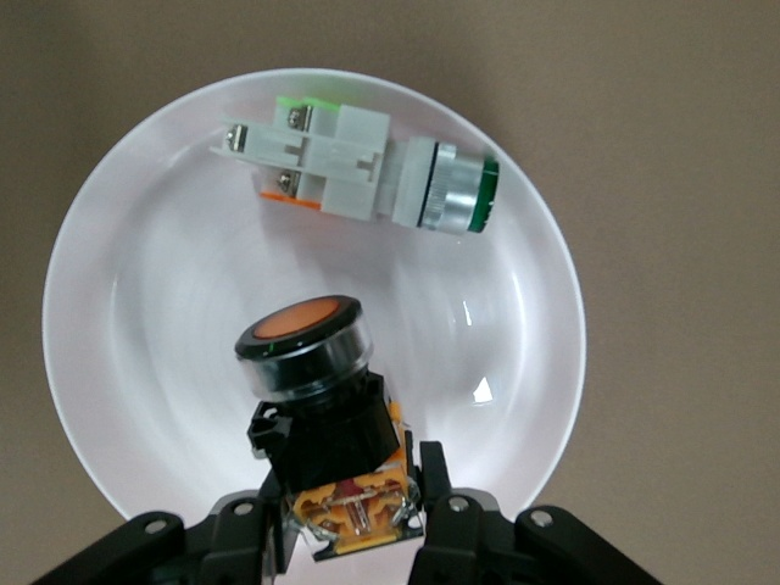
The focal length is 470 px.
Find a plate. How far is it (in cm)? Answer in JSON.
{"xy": [172, 256], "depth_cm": 17.0}
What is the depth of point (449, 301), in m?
0.169
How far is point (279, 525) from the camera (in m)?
0.123
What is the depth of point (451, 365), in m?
0.173
